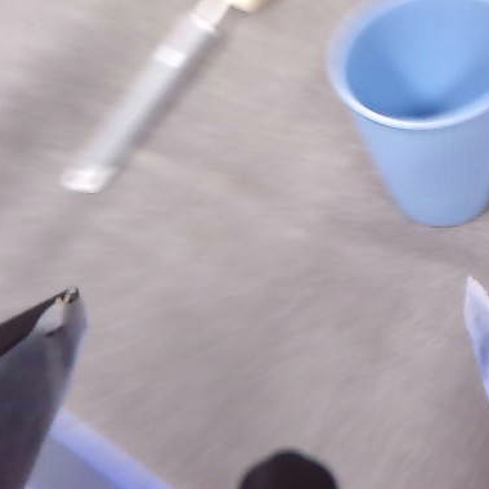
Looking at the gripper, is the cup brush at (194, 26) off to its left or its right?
Left.

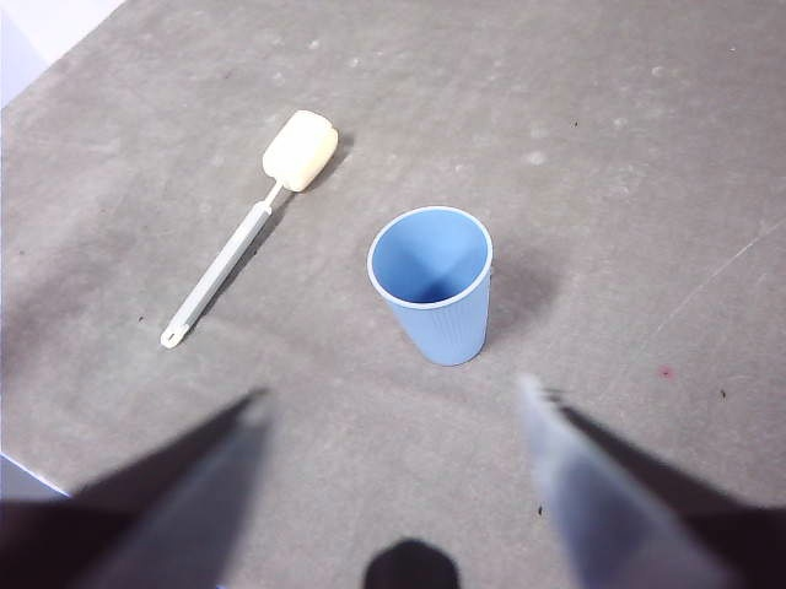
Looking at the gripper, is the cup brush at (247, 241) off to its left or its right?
Left.

